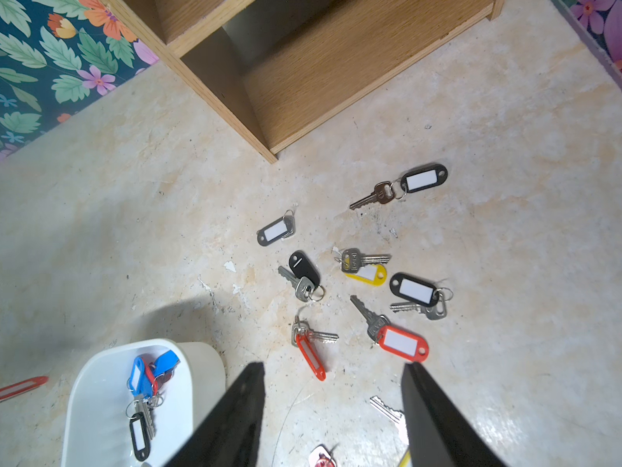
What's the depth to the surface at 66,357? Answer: ~16.5 inches.
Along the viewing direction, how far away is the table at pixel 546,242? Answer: ~9.0 inches.
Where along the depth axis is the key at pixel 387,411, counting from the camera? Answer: ~9.7 inches.
